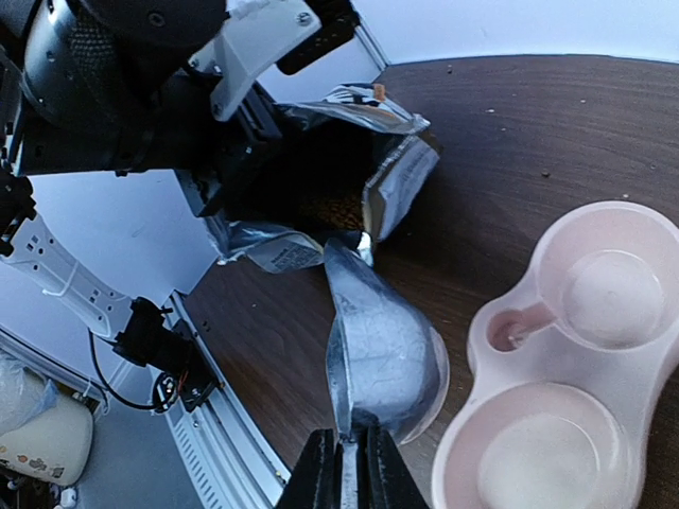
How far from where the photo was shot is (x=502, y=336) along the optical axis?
247 mm

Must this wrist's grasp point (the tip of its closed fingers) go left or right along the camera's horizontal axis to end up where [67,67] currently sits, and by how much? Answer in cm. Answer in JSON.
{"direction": "left", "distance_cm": 8.7}

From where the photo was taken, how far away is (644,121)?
0.31 metres

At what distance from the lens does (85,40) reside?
7.3 cm

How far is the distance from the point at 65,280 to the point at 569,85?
702mm

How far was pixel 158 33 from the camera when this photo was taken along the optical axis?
7.9 cm

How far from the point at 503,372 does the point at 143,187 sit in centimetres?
65.3

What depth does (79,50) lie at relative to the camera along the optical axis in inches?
2.91

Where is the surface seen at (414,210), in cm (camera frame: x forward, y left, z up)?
(44.2, -8.7, 5.2)

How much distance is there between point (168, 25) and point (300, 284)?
41.4cm

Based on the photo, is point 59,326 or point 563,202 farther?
point 59,326

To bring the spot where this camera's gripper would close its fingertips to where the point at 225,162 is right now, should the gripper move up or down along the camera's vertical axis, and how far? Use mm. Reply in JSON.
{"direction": "up", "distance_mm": 103}

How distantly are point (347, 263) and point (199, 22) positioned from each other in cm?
9.5

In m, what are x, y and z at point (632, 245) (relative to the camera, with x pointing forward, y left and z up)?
(0.236, -0.243, 0.006)

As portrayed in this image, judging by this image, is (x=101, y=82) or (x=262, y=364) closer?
(x=101, y=82)

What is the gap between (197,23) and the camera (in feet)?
0.28

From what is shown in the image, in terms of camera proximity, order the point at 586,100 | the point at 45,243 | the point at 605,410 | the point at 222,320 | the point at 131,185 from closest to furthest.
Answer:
1. the point at 605,410
2. the point at 45,243
3. the point at 586,100
4. the point at 222,320
5. the point at 131,185

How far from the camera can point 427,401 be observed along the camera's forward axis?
9.9 cm

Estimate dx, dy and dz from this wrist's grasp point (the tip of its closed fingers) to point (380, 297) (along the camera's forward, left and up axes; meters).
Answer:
(0.020, -0.010, 0.040)

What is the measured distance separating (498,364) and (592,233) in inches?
5.62

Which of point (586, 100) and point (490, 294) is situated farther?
point (586, 100)

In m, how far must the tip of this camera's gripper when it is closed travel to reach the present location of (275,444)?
0.31

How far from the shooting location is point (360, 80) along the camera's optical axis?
31.82 inches

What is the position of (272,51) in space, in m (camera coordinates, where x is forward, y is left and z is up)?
(0.149, 0.034, 0.094)

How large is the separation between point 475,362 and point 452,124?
38.5cm

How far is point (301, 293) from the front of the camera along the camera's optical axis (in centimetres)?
46.8

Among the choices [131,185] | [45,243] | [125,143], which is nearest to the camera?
[125,143]
